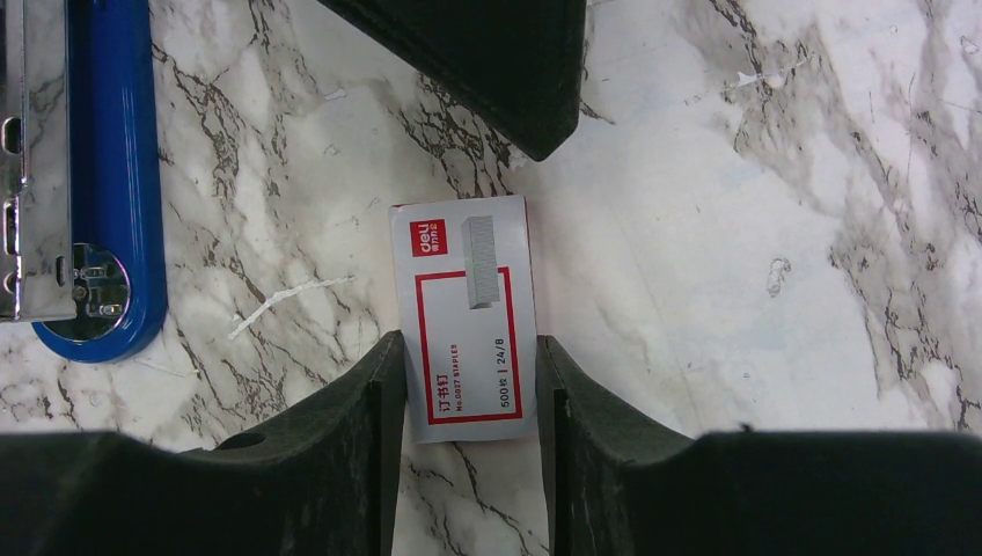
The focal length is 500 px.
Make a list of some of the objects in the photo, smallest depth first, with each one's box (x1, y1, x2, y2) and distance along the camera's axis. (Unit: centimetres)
- black plastic object: [318, 0, 586, 160], 9.7 cm
- blue metal hole punch: [0, 0, 167, 363], 14.2 cm

